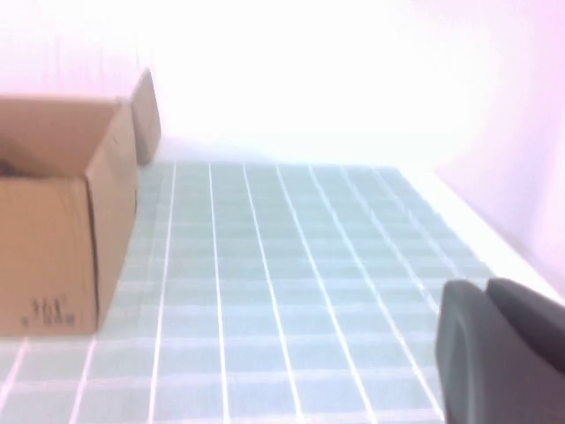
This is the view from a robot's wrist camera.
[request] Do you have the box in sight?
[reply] yes
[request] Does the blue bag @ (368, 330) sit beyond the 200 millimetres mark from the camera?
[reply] no blue bag visible
